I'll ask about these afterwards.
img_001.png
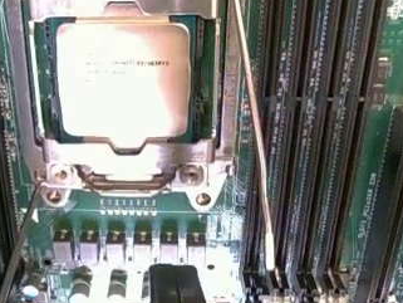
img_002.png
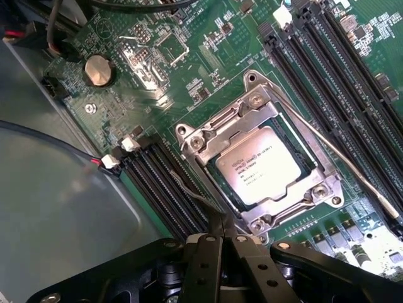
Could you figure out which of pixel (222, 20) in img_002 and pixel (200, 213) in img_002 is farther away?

pixel (200, 213) in img_002

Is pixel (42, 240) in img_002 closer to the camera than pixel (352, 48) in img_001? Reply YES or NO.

YES

